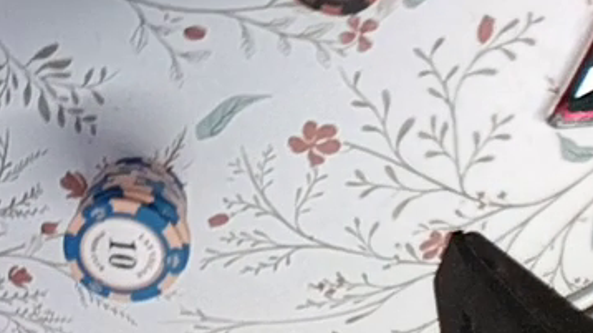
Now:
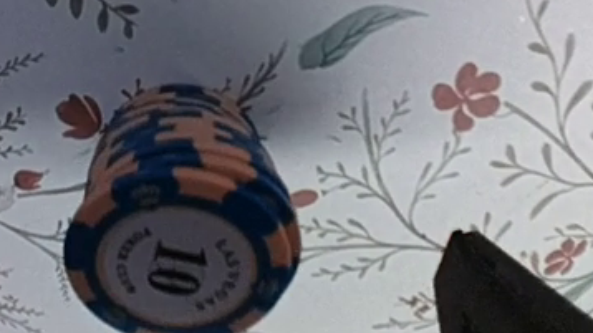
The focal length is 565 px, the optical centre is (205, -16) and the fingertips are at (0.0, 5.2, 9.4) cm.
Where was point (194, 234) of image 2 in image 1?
[127, 233]
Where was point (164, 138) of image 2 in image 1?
[107, 186]
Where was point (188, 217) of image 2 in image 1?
[121, 224]
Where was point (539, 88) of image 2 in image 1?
[368, 129]
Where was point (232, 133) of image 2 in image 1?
[147, 180]
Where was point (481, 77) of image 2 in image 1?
[321, 128]
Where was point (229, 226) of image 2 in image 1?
[142, 226]
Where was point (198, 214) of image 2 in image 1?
[125, 221]
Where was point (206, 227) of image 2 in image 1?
[131, 228]
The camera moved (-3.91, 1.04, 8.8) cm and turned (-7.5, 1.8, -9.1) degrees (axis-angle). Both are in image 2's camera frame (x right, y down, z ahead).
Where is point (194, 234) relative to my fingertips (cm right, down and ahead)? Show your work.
Same point in image 1: (127, 233)
Lens distortion: too large to triangulate
Estimated depth ≈ 8.7 cm
Right of the camera ≈ -0.2 cm
Down from the camera ≈ 4.1 cm
From the fingertips = (right, down, depth) - fingertips = (-0.2, 4.1, 8.7) - (0.0, 5.2, 9.4) = (-0.2, -1.1, -0.7) cm
Between the fingers? maybe
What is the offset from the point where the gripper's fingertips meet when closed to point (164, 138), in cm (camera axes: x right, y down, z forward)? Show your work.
Same point in image 1: (107, 186)
Lens distortion: too large to triangulate
Estimated depth ≈ 9.5 cm
Right of the camera = (x - centre x) * depth / focal length = (164 - 205) * 9.5 / 565 = -0.7 cm
Down from the camera = (y - centre y) * depth / focal length = (138 - (-16)) * 9.5 / 565 = 2.6 cm
From the fingertips = (right, down, depth) - fingertips = (-0.7, 2.6, 9.5) - (0.0, 5.2, 9.4) = (-0.7, -2.6, 0.1) cm
Between the fingers? no
